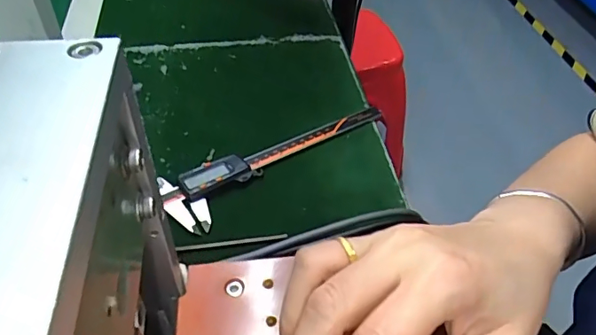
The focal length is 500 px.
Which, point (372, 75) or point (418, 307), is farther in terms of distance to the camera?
point (372, 75)

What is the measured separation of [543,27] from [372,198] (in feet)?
7.019

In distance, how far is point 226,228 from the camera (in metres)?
0.405

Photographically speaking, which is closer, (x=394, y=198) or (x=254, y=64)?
(x=394, y=198)

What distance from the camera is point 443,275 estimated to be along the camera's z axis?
18.4 cm

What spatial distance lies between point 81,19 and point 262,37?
258 mm

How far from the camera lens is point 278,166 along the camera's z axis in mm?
453

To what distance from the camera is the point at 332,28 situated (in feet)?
2.033

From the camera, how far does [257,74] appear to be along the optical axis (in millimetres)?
541

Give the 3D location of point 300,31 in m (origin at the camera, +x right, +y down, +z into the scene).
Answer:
(0.003, -0.166, 0.607)

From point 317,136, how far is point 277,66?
11.7 centimetres

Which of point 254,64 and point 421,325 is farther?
point 254,64

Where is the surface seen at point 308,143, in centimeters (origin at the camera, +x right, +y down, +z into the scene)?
(1.0, -2.3, 47.4)

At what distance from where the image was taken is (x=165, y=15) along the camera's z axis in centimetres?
62.9

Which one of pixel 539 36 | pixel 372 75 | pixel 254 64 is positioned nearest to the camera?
pixel 254 64

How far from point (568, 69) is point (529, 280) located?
2.246 meters

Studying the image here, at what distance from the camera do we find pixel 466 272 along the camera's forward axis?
0.616 ft

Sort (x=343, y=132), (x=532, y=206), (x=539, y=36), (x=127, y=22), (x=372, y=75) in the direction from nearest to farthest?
(x=532, y=206) → (x=343, y=132) → (x=127, y=22) → (x=372, y=75) → (x=539, y=36)

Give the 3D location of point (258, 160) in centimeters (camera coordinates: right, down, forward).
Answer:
(-3.6, -0.6, 45.2)

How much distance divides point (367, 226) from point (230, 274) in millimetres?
171

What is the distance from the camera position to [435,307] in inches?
7.08

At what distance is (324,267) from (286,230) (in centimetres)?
20.7

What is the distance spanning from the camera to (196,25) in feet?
1.983
